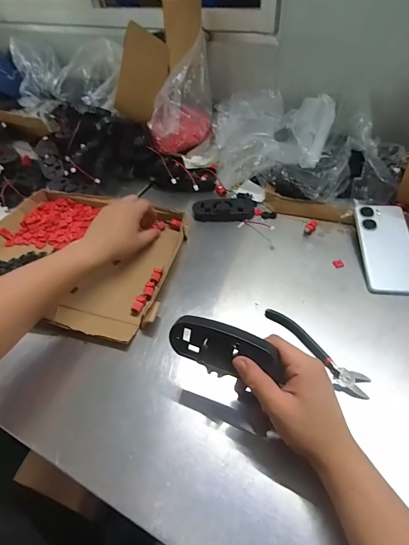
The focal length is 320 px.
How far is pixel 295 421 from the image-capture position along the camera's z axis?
293 millimetres

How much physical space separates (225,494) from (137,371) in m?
0.17

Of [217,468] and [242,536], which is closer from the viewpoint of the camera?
[242,536]

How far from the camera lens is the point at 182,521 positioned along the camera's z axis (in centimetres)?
30.2

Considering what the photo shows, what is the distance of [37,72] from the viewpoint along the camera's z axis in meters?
0.88

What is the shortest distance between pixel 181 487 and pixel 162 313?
8.27 inches

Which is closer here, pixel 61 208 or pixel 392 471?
pixel 392 471

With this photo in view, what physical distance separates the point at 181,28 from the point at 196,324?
25.11 inches

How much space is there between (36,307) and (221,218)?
0.34 meters

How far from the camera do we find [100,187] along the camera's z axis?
67.6 cm

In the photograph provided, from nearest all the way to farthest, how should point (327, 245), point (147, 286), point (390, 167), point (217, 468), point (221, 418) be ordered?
point (217, 468) < point (221, 418) < point (147, 286) < point (327, 245) < point (390, 167)

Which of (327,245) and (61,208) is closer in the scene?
(327,245)

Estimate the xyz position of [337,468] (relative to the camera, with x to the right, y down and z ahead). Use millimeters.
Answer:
(115, 169, 279)

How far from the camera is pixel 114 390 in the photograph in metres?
0.39

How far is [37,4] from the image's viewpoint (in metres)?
1.12

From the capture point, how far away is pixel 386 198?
57.2 centimetres

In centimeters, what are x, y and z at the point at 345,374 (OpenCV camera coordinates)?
(16.6, 12.0, 37.9)

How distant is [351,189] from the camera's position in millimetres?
548

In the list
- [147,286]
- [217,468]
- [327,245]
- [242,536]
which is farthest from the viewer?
[327,245]

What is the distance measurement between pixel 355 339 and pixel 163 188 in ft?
1.47

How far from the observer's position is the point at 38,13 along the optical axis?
113.5 centimetres

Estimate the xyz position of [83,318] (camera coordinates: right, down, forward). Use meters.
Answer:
(-0.180, 0.068, 0.472)

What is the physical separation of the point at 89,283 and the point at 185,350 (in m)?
0.24
